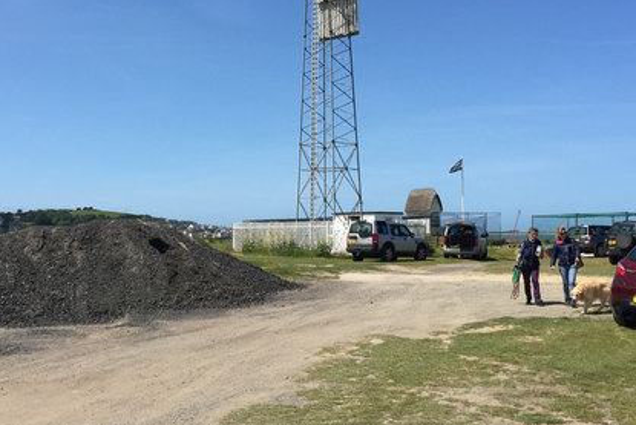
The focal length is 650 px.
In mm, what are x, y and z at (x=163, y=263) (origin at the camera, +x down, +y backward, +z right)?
(1299, -16540, -3980)

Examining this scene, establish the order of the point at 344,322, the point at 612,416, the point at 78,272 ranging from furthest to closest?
1. the point at 78,272
2. the point at 344,322
3. the point at 612,416

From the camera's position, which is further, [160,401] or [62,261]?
[62,261]

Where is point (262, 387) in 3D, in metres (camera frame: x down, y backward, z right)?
(2.13, -8.01, -0.68)

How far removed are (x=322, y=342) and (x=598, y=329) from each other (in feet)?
15.2

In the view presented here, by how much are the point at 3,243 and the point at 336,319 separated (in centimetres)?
911

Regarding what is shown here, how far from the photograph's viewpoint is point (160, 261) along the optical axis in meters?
16.5

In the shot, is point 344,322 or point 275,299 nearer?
point 344,322

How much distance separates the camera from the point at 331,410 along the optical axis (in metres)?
6.79

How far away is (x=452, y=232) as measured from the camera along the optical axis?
33.0 metres

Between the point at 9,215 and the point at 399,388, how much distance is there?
4621cm

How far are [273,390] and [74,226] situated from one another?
41.1 feet

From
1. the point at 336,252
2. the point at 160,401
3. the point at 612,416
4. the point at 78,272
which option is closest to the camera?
the point at 612,416

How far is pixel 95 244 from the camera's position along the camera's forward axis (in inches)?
674

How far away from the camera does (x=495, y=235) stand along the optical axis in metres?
53.3

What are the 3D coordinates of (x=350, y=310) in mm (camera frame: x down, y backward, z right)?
(2230, -14925, 723)

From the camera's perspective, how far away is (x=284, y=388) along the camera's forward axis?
7.86 metres

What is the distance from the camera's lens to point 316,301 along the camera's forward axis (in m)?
16.6

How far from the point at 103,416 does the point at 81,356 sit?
369 centimetres

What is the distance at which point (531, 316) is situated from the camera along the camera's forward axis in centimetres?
1284

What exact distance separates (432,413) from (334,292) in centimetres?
1201

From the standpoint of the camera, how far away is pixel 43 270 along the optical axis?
50.6 ft

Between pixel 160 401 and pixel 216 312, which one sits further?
pixel 216 312
